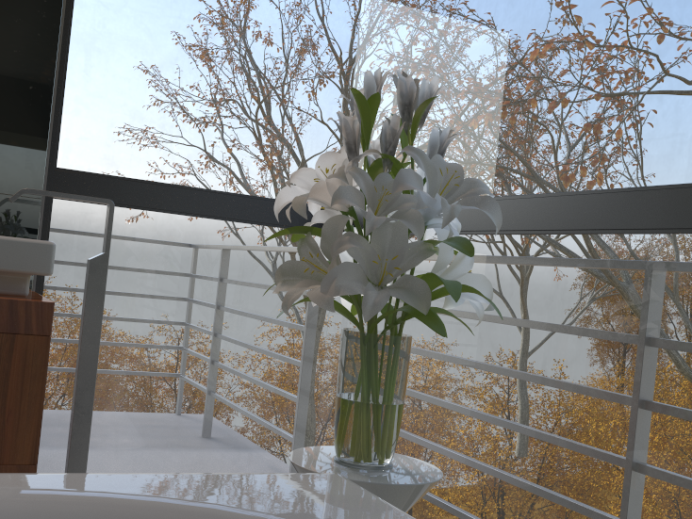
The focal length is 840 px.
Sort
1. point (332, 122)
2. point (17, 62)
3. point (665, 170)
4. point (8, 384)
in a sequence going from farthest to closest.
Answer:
point (332, 122) → point (665, 170) → point (17, 62) → point (8, 384)

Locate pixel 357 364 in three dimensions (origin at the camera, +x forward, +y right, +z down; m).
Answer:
(1.60, 0.02, 0.20)

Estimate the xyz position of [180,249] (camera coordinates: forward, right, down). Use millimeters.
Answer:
(5125, -1024, -64)

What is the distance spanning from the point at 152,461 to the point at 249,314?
67.8 inches

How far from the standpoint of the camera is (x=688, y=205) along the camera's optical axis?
1583 mm

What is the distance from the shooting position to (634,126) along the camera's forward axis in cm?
1429

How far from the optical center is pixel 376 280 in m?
1.58

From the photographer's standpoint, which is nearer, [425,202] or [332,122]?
[425,202]

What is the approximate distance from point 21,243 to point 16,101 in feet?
1.89

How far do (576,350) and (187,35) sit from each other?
308cm

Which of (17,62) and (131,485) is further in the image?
(17,62)

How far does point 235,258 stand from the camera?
5.33 meters

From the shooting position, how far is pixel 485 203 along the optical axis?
1558 mm

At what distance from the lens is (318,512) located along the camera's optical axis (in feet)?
3.86

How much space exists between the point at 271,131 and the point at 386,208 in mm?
18332

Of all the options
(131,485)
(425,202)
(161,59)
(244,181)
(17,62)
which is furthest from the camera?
(244,181)

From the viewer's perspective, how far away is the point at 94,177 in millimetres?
2520

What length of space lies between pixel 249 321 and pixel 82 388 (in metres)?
3.12

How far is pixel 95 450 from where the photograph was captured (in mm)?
7302

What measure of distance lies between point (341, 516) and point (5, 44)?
184 cm

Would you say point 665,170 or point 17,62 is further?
point 665,170

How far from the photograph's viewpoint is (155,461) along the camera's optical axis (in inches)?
293

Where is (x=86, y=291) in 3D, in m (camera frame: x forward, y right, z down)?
(2.23, -0.70, 0.09)
